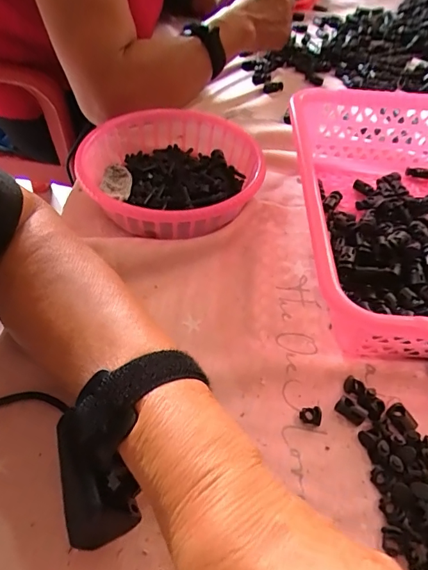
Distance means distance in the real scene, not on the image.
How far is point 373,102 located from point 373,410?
325 mm

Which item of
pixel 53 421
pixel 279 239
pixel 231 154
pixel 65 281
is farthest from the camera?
pixel 231 154

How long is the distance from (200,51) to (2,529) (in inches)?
20.21

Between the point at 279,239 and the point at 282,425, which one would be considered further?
the point at 279,239

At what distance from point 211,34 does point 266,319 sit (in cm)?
37.8

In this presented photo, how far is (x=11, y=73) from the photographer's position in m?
0.628

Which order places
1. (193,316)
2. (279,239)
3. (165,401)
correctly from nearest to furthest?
(165,401) < (193,316) < (279,239)

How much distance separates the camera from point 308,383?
12.20 inches

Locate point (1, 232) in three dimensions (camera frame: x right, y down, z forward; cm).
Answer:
(-12.7, -3.2, 26.3)

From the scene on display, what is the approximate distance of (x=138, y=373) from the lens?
0.212 metres

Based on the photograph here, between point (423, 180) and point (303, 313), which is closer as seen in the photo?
point (303, 313)

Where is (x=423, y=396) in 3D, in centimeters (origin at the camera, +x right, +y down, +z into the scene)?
(14.8, 7.8, 31.0)

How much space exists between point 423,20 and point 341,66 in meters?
0.251

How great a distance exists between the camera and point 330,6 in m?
0.815

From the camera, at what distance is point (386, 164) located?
0.488 m

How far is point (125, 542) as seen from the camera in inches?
9.52

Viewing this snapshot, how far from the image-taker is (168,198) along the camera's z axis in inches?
16.43

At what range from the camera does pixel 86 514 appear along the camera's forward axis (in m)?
0.221

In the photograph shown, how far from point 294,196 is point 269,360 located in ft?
0.653

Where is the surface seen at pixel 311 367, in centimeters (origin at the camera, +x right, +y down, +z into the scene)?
(7.0, 5.9, 31.7)

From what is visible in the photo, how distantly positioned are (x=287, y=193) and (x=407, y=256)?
0.141 meters

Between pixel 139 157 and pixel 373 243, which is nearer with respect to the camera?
pixel 373 243

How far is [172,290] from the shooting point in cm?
36.3
